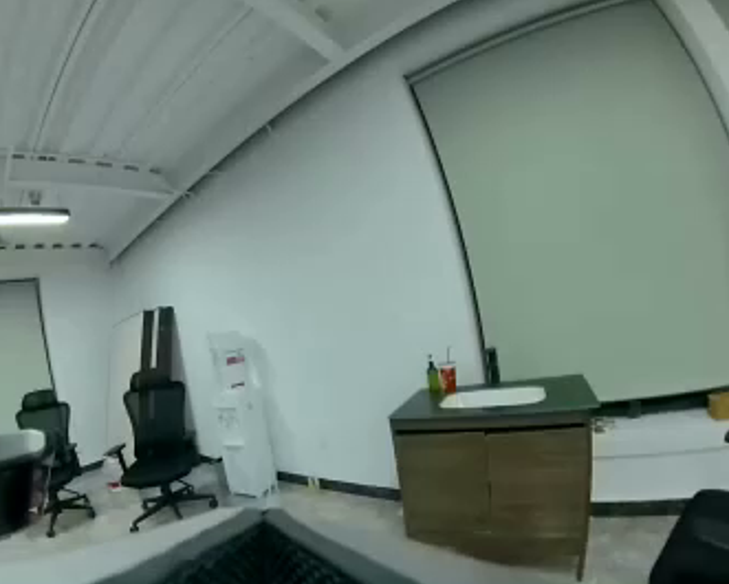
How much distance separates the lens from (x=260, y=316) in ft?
7.80

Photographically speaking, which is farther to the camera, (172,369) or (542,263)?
(172,369)

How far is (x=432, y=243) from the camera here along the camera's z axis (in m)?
1.80

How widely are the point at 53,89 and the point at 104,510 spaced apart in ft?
10.10

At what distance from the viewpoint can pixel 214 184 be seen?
2558 mm

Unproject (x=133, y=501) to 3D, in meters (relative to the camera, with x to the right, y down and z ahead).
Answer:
(-1.854, 1.727, 1.949)

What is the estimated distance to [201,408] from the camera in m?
2.80

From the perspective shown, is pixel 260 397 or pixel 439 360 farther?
pixel 260 397

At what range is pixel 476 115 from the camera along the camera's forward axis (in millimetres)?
1800

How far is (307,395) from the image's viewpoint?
7.220ft

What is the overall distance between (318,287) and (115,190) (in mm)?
1858

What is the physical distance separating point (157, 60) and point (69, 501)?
3270mm

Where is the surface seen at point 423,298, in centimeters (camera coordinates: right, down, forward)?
(31.8, 3.2, 182.9)

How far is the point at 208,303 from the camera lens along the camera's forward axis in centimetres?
266.6

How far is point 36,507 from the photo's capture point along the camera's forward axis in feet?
0.56

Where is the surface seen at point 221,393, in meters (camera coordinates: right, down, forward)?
(-1.021, 0.729, 2.168)

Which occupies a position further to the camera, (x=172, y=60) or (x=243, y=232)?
(x=243, y=232)

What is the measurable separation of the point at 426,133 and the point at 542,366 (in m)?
1.39

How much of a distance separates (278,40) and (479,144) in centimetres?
124.5

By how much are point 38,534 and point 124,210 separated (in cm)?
317.8

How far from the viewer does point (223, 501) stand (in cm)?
201.3
